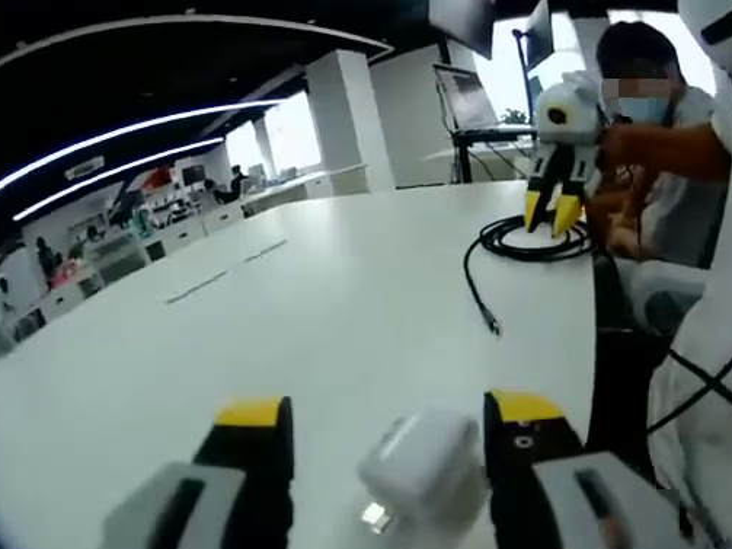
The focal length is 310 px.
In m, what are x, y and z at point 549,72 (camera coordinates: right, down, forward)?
(2.589, -2.859, 3.075)

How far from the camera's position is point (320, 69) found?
3.955 meters

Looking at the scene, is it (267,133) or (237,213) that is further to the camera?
(267,133)

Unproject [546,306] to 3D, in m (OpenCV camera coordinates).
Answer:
(0.150, 0.029, 0.224)

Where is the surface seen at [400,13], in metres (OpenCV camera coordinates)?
(0.419, -3.532, 3.041)

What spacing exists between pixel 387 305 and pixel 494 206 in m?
0.366

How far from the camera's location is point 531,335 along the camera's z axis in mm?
199

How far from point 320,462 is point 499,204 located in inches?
21.45

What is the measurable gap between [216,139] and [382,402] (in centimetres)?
735.1

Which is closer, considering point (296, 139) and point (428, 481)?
point (428, 481)

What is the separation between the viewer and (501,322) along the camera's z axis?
226 millimetres

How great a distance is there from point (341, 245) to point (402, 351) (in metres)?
0.326

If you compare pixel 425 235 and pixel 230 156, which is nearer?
pixel 425 235

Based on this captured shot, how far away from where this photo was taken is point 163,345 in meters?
0.318

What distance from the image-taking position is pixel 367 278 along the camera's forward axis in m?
0.372

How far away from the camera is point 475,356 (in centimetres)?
20.0

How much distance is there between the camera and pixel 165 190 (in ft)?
16.953

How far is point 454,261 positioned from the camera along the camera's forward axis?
1.166ft

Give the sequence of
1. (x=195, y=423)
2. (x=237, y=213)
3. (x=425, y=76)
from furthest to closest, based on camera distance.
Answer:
(x=425, y=76)
(x=237, y=213)
(x=195, y=423)

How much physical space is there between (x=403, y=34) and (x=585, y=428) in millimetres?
5304

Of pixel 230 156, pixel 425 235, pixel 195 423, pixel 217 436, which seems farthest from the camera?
pixel 230 156

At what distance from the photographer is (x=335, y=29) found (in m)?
3.145

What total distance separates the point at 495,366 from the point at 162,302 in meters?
0.550
